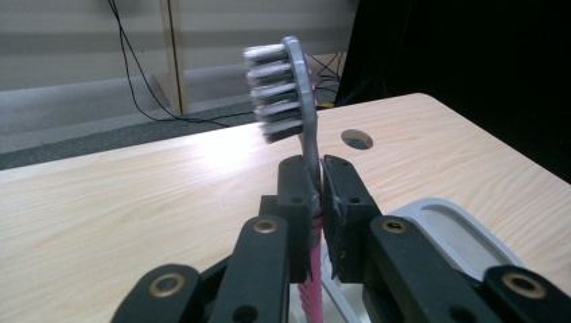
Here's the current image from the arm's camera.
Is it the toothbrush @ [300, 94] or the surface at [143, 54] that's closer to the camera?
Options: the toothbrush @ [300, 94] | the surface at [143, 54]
the toothbrush @ [300, 94]
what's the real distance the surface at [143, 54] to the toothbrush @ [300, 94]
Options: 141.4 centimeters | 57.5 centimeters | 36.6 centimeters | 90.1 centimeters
141.4 centimeters
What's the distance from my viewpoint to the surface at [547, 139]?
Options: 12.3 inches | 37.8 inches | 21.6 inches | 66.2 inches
37.8 inches
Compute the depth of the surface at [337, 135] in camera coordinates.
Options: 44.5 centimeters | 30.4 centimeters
44.5 centimeters
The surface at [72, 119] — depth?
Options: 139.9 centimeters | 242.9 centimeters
139.9 centimeters
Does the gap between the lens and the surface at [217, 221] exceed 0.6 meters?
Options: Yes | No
No
